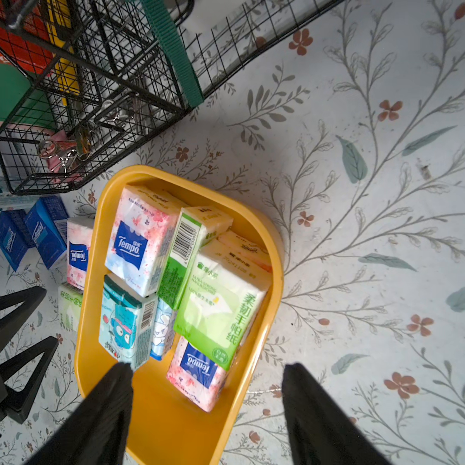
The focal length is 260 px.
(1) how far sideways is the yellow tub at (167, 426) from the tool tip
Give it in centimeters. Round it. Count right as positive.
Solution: -4
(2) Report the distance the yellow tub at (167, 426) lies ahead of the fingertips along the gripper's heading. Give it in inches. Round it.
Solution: 4
